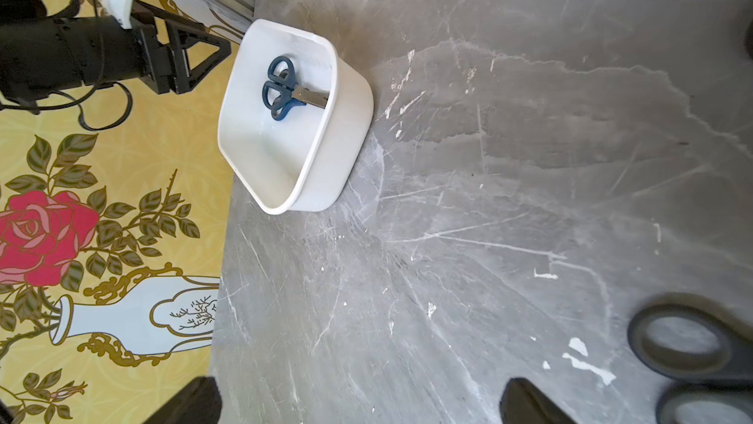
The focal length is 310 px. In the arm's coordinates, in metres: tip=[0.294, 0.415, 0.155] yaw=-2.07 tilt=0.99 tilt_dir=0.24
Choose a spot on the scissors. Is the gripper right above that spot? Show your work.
Scissors: pixel (707, 374)
Where the gripper would land: (519, 340)
Offset right in the image: about 0.078 m
Offset up in the image: about -0.004 m
Image right, in the arm's axes = (cos(yaw), sin(yaw)) = (cos(-2.07), sin(-2.07)) = (-0.479, -0.878)
Image up, in the arm's axes = (-sin(yaw), cos(yaw)) = (0.878, -0.479)
Move = offset right * image right + offset up * image up = 0.078 * (-0.479, -0.878) + (-0.004) * (0.878, -0.479) = (-0.041, -0.067) m
New position = tip + move = (0.294, 0.415) + (-0.041, -0.067) = (0.253, 0.348) m
Distance to move = sqrt((-0.041)^2 + (-0.067)^2) = 0.079 m
Lined up (within 0.02 m)? 0.079 >= 0.02, so no
